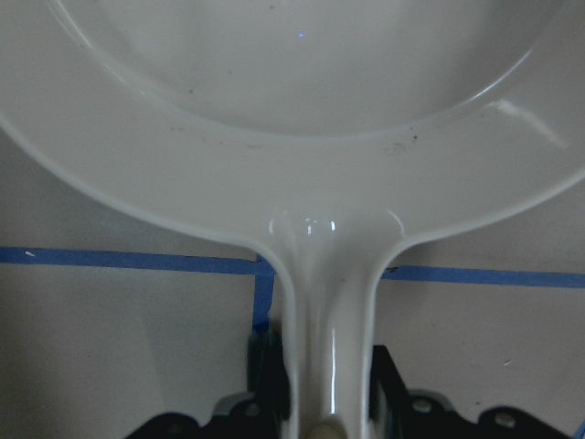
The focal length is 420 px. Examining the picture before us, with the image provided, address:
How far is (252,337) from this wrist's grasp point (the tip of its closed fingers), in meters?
0.09

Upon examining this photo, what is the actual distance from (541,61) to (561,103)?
0.104 feet

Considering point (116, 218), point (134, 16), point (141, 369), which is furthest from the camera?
point (141, 369)

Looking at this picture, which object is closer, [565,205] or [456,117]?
[456,117]

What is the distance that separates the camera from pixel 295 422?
134 millimetres

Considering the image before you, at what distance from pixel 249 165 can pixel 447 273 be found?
133mm

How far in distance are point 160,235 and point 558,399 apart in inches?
11.10

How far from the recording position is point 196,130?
0.15 m

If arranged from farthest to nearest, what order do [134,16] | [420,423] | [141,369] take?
1. [141,369]
2. [134,16]
3. [420,423]

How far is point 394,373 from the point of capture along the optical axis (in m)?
0.14

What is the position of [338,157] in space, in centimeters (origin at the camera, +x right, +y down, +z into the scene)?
(1.7, -2.3, 15.7)

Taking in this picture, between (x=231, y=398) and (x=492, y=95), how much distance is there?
0.15 metres

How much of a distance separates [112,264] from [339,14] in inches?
6.11

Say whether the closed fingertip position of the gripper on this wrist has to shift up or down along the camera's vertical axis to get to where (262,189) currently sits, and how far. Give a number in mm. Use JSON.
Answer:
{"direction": "up", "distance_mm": 68}

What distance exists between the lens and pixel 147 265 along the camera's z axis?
21.3cm

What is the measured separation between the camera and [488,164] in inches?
5.40

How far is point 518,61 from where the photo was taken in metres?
0.16

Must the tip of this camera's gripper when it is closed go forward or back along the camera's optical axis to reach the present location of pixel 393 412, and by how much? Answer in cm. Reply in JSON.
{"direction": "back", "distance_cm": 4.3}

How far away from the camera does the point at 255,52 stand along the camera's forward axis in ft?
0.53

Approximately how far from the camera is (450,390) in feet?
0.90

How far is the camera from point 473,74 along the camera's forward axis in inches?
6.57

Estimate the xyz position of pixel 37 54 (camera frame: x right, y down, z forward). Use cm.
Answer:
(-7.3, -4.7, 12.0)

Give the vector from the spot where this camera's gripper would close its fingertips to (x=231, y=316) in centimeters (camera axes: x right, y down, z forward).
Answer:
(-4.6, -0.5, 7.3)

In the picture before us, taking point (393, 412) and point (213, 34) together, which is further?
point (213, 34)

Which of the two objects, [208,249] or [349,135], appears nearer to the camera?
[349,135]

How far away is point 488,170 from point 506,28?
0.06 m

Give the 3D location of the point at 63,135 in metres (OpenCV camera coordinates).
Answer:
(-0.063, -0.023, 0.116)
